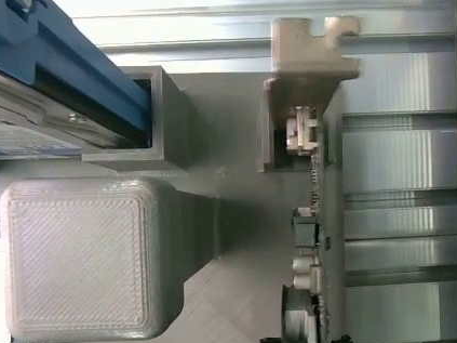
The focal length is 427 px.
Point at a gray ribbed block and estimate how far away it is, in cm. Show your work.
Pixel: (85, 260)
Endpoints: (105, 178), (112, 340)
Span in the image = √((112 - 105)² + (340 - 178)²) = 162 px
Actual span ≈ 2.8 cm
Distance from the camera = focal length · actual span / span in the image = 427 · 2.8 / 162 = 7.4 cm
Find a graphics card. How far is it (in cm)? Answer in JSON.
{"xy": [308, 320], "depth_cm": 13.6}
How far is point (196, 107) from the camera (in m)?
0.210
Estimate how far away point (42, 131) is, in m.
0.138
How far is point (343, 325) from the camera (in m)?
0.219
